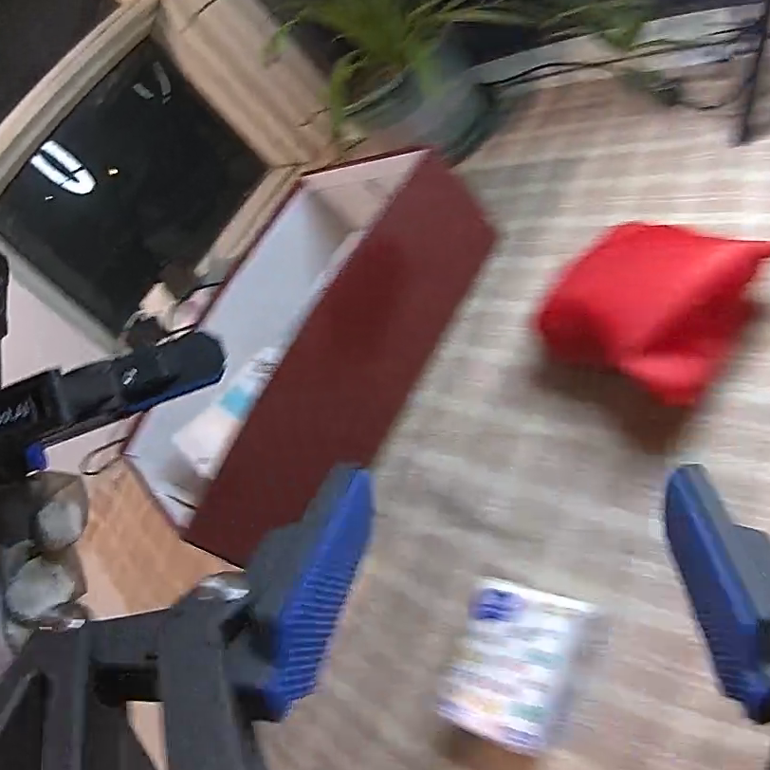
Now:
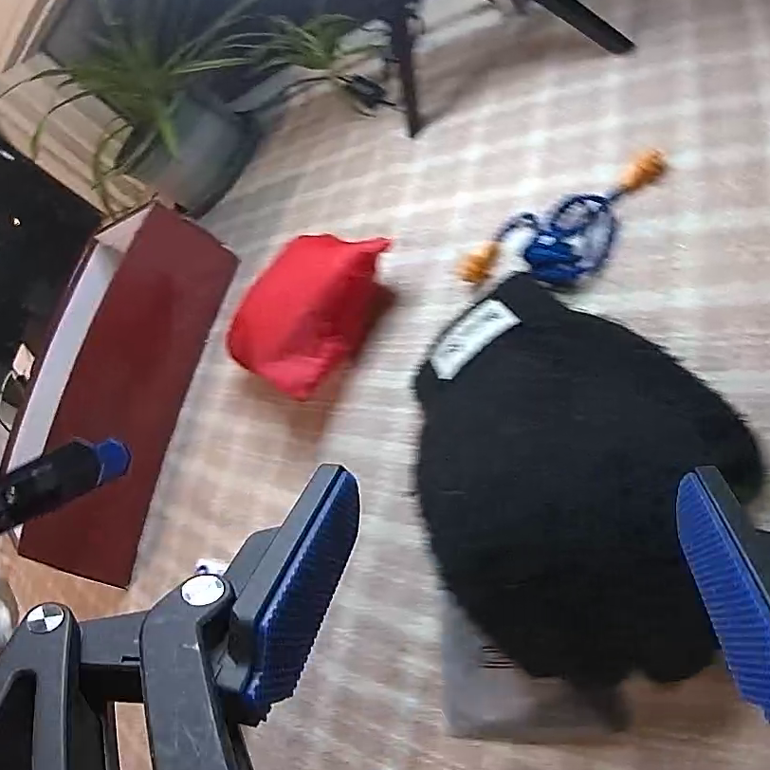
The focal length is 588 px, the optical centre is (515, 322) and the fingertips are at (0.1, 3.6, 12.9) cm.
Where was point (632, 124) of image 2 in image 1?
out of view
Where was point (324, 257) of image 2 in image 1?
[690, 249]
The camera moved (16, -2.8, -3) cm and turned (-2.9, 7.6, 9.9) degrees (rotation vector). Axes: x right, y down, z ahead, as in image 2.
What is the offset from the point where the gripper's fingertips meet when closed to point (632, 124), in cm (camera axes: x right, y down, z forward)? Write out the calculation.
In image 1: out of view, so can't triangulate
Estimated depth ≈ 31.1 cm
Right of the camera ≈ 6.5 cm
Down from the camera ≈ -11.1 cm
Offset = (right, down, depth) − fingertips = (6.5, -11.1, 31.1) − (0.1, 3.6, 12.9) = (6.4, -14.7, 18.2) cm
Between the fingers? no
